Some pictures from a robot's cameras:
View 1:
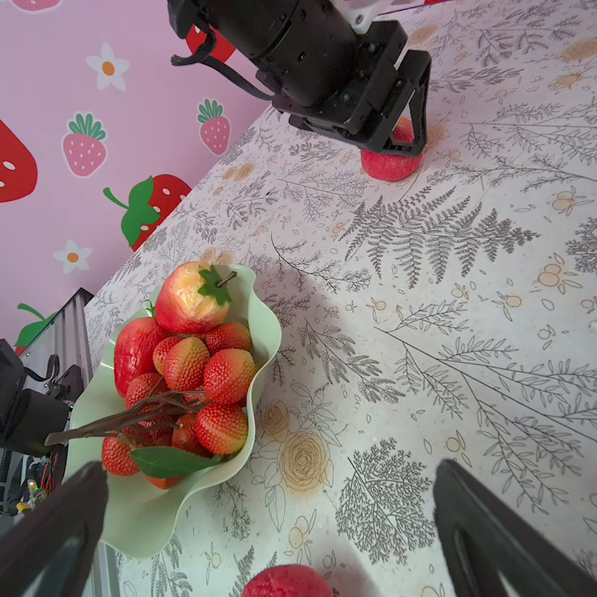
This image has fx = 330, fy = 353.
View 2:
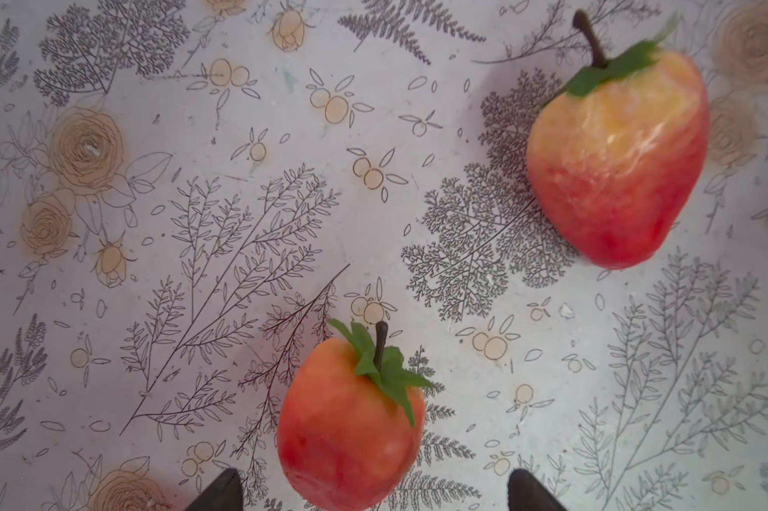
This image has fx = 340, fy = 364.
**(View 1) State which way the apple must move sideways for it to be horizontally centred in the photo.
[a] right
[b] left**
[a]

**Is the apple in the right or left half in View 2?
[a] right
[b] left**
[a]

